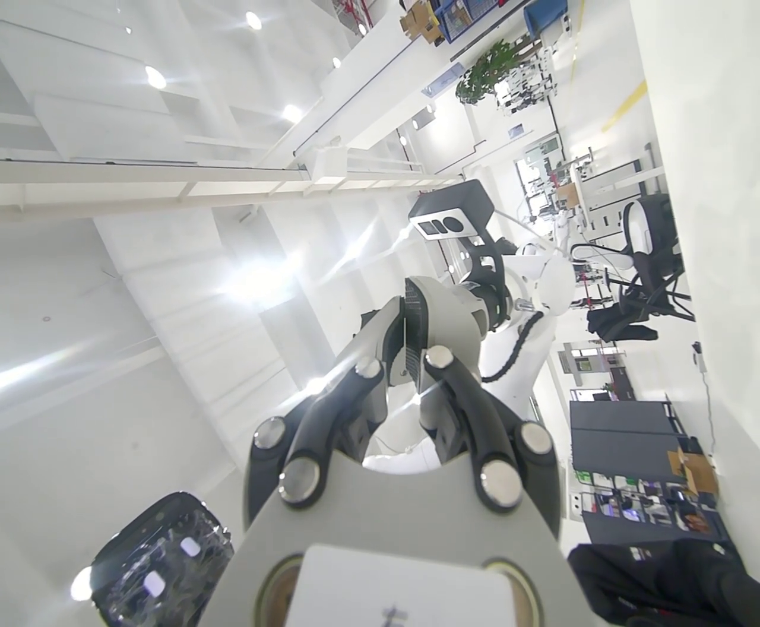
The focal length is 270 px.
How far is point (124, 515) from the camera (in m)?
3.158
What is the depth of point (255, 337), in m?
4.171
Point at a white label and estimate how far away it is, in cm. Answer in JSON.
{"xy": [344, 586], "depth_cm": 4.6}
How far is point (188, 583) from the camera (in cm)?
42.0
